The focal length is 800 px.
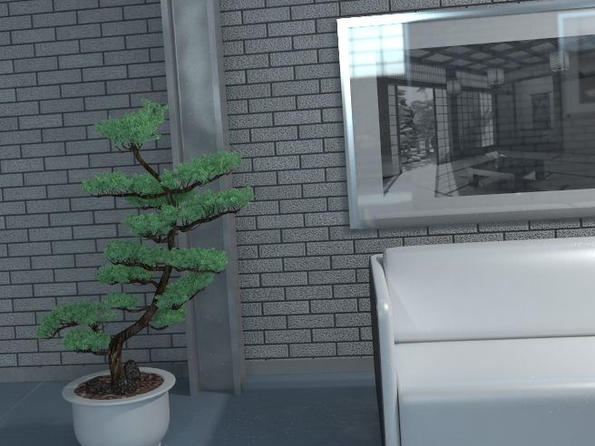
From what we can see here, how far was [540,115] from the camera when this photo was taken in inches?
150

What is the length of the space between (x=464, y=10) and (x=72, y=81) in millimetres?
1939

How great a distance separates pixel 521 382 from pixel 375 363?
0.48 meters

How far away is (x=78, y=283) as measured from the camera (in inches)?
160

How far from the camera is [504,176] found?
3855mm

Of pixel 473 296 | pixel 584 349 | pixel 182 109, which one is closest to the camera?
pixel 584 349

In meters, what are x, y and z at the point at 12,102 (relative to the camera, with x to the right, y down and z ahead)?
(-1.45, -0.61, 3.97)

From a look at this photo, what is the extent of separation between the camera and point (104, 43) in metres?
3.90

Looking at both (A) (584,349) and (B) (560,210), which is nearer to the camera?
(A) (584,349)

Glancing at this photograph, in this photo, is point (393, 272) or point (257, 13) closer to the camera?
point (393, 272)

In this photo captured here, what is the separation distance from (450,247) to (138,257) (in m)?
1.24

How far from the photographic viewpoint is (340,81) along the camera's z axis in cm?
386

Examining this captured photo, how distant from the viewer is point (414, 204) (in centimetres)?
390

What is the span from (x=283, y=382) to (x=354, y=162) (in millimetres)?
1111

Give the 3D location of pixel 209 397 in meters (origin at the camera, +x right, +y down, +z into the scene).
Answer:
(-0.41, 0.81, 3.76)

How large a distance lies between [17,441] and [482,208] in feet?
7.64

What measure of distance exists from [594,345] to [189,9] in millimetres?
2213

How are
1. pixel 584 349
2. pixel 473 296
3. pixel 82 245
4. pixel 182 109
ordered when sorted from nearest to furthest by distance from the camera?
pixel 584 349
pixel 473 296
pixel 182 109
pixel 82 245

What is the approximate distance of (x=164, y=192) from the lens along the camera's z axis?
2751 millimetres

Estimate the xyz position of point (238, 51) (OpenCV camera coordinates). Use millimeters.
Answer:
(-289, -837, 3871)

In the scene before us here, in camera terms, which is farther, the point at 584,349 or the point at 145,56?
the point at 145,56

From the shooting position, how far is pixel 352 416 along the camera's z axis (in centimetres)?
344

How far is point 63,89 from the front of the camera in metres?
3.95
